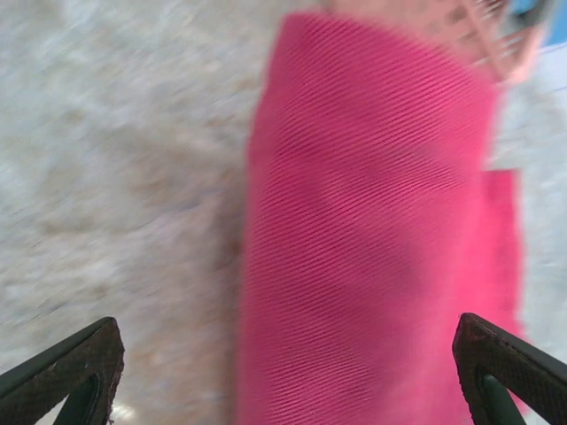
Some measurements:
- the spot at [202, 100] depth from viewpoint: 18.6 centimeters
- viewer distance to the spot at [174, 234]: 17.5 centimeters
- excess range of the spot at [546, 242] relative to the spot at [157, 394]: 24.4 centimeters
- the spot at [252, 81] depth (from camera): 20.3 centimeters
- depth at the spot at [228, 57]: 19.5 centimeters
- direct distance the spot at [174, 234]–the spot at [228, 57]: 10.3 centimeters
- the spot at [370, 293] z distance from camera: 11.1 centimeters
